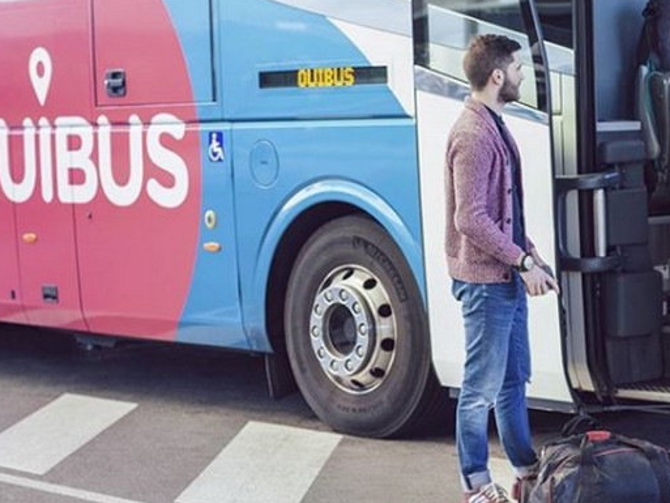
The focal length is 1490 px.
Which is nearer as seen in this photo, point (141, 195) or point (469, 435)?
point (469, 435)

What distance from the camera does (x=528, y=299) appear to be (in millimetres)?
6681

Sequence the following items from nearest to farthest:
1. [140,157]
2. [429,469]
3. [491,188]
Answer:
[491,188] → [429,469] → [140,157]

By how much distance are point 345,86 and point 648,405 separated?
215 centimetres

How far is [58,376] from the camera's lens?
984 cm

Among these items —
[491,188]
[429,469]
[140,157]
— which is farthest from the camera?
[140,157]

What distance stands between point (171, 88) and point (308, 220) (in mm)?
1134

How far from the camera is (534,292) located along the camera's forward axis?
229 inches

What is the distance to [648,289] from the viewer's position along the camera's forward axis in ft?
22.0

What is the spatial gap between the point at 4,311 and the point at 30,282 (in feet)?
1.44

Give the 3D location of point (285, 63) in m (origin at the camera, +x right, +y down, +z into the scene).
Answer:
(-0.25, -0.97, 7.64)

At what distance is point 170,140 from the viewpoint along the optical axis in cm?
827

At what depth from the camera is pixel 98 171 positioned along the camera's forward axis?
870 cm

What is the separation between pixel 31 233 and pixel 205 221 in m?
1.58

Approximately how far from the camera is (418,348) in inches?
289

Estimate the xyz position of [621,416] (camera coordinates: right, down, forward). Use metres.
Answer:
(1.52, 0.88, 7.89)

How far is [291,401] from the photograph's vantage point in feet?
28.7

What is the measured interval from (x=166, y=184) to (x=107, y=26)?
1015 millimetres

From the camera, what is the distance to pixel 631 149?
6675 mm

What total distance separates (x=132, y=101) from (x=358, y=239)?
174 centimetres

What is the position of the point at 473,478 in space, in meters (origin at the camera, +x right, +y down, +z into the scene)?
(0.58, 0.95, 6.23)

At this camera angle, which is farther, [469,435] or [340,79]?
[340,79]

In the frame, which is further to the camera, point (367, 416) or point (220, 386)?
point (220, 386)
